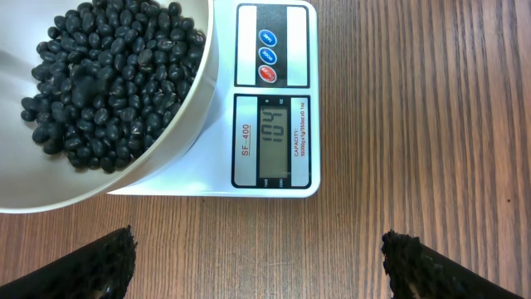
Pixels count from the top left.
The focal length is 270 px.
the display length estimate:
5.2 centimeters
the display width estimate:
2.0 centimeters
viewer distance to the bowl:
15.1 centimeters
